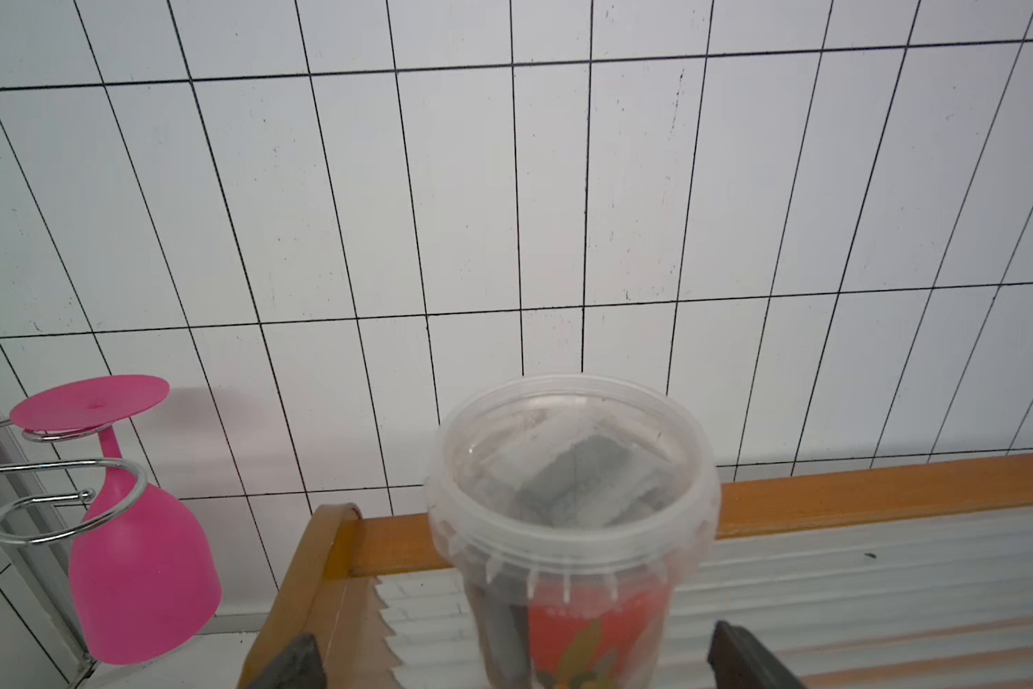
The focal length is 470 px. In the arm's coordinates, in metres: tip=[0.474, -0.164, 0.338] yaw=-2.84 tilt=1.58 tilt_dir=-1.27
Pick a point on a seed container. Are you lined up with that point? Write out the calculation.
Seed container: at (573, 541)
Where the gripper would land if lowered vertically: (509, 648)
Error right in the picture ≈ 0.012 m
Error up in the picture ≈ 0.005 m
Picture right, in the arm's axes = (cos(yaw), sin(yaw)) = (cos(-2.84), sin(-2.84)) = (-0.955, -0.297)
Picture up, in the arm's axes = (-sin(yaw), cos(yaw)) = (0.297, -0.955)
Move = error right * picture right + error up * picture up = 0.012 * (-0.955, -0.297) + 0.005 * (0.297, -0.955) = (-0.010, -0.008) m
Goal = tip + move = (0.474, -0.164) + (-0.010, -0.008) = (0.464, -0.172) m
Distance to move = sqrt((-0.010)^2 + (-0.008)^2) = 0.013 m
Lined up (within 0.02 m)? 0.013 < 0.02, so yes
